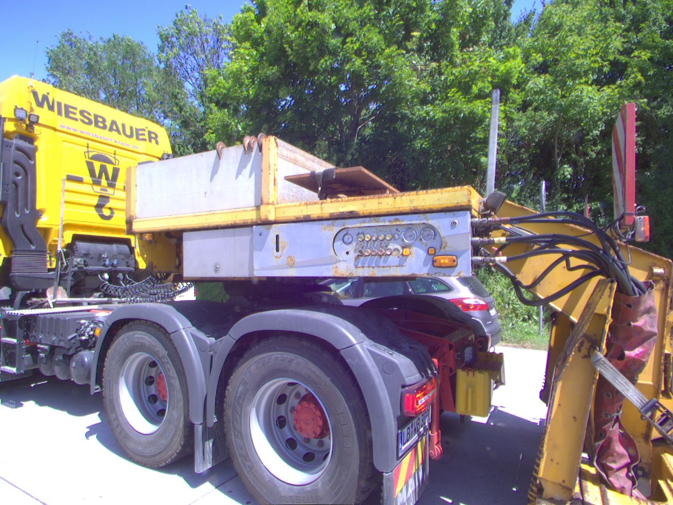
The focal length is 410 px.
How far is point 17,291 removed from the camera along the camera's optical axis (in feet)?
15.0

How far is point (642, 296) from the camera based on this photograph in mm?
1796

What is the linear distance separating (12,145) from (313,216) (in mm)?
4146

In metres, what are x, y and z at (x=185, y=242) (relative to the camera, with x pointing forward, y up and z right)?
(3.03, 0.08, -1.13)

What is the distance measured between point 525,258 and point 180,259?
2.63m

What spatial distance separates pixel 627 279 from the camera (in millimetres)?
1817

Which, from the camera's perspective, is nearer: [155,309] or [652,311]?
[652,311]

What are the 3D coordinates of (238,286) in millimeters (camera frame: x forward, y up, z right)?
(3117, -253, -755)

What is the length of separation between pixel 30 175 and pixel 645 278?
565 cm

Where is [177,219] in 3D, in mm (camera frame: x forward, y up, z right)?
(2729, 212, -1074)

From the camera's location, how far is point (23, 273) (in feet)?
14.6

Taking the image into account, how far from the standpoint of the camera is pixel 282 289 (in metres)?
3.05

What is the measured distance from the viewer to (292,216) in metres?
2.31

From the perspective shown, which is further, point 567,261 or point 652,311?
point 567,261

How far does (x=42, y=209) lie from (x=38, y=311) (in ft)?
4.05

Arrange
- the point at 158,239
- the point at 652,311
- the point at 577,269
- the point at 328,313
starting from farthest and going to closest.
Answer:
the point at 328,313, the point at 158,239, the point at 577,269, the point at 652,311

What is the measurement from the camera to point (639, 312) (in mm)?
1771

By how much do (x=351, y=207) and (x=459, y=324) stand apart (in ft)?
6.78

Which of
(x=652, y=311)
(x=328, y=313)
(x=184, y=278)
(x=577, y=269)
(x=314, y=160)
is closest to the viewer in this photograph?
(x=652, y=311)

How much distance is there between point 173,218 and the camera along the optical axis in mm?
2752

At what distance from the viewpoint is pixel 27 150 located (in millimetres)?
4551

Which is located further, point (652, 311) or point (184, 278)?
point (184, 278)

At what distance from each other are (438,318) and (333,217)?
1.81 metres
